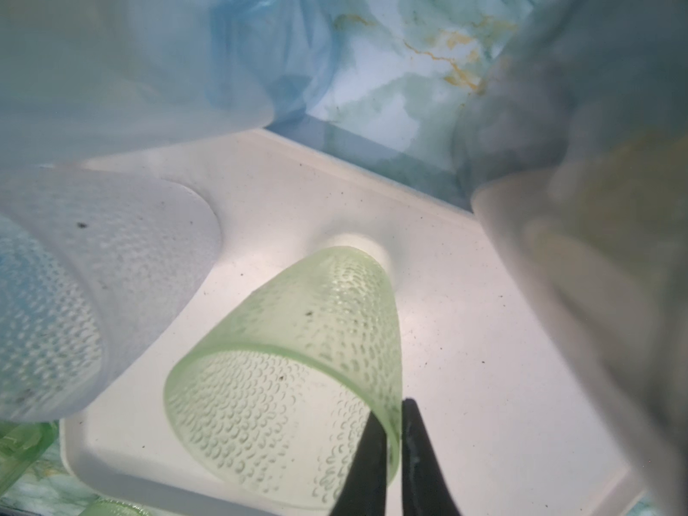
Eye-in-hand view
How far would I have to move to get from the tray at (470, 357) to the spot at pixel (368, 97) in a straight line? Measure in cm.
approx. 14.6 centimeters
What distance is the spot at pixel (176, 467) from the camera at? Measure in cm.
approx. 24.2 centimeters
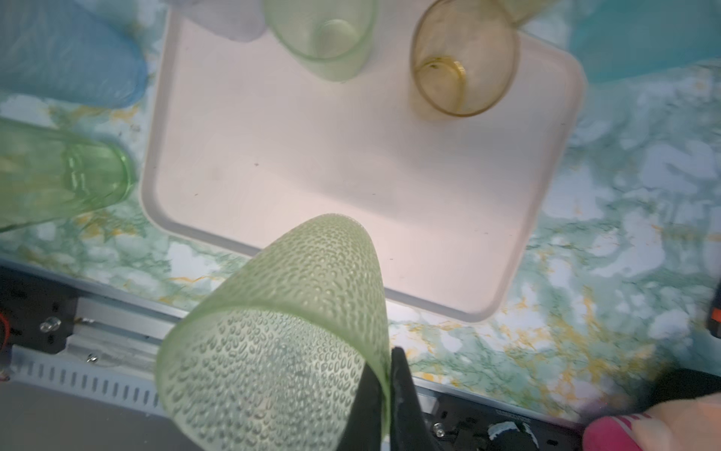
How far would I have to move to get from the spot at pixel (554, 345) to the spot at pixel (91, 147) in a straight line? Measure in cm.
approx. 50.1 centimeters
What distance is the spot at pixel (118, 90) from the camera at? Measure in cm.
approx. 21.6 centimeters
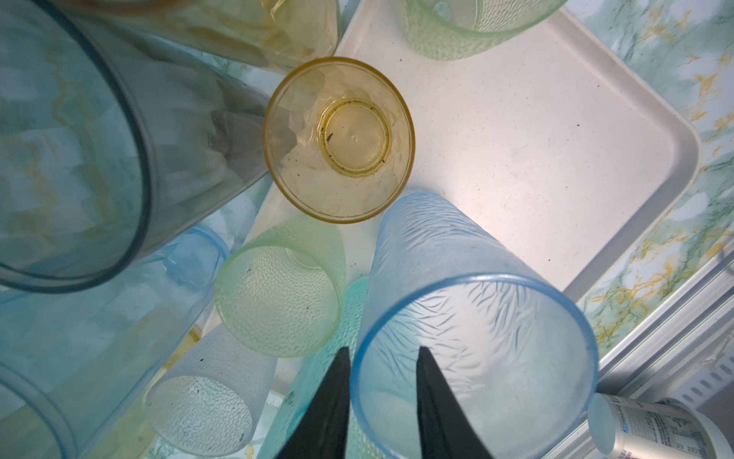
How far would I have to move to get from the short amber tumbler at (339, 139) to the spot at pixel (211, 378) in a straight line? Measure in cm.
approx. 17.3 centimeters
What distance is the short amber tumbler at (339, 139) from the camera at? Measure in cm.
approx. 19.4 centimeters
